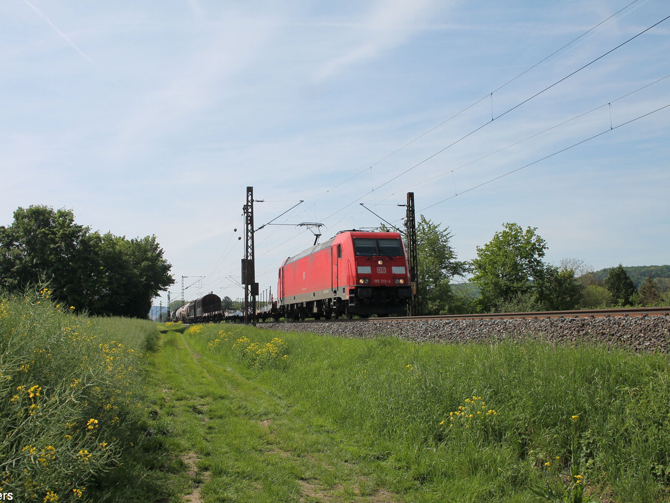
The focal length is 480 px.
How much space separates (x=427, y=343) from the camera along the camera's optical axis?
1041cm

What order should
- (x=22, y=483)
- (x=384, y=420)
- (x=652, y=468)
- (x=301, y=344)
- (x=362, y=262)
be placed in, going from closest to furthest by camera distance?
(x=22, y=483)
(x=652, y=468)
(x=384, y=420)
(x=301, y=344)
(x=362, y=262)

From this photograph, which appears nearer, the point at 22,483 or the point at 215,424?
the point at 22,483

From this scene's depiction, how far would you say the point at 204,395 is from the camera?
1029cm

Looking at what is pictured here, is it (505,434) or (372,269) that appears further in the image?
(372,269)

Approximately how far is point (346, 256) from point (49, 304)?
1434 centimetres

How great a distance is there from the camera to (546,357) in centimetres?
661

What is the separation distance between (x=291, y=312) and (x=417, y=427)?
24.4 meters

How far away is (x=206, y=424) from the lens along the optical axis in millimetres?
7884

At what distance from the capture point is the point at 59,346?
4702 millimetres

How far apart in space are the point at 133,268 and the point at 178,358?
38.4 metres

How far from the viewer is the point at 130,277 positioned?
4818 cm

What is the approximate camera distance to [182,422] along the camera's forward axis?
7.86 m

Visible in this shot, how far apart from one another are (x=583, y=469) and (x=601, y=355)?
6.07ft

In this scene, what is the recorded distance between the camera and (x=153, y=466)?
5.67m

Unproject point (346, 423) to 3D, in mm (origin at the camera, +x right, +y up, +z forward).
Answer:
(185, -2690, 7477)

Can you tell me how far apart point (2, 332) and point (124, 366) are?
388 centimetres

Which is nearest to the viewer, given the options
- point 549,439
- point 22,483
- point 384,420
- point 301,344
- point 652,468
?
point 22,483

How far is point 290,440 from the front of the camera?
22.8 feet

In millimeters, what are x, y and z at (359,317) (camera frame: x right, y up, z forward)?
(1136, -3100, 22310)

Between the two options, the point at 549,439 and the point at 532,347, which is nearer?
the point at 549,439

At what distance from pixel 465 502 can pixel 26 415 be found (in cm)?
399

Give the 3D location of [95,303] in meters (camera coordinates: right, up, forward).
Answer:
(-21.14, -4.59, 41.73)
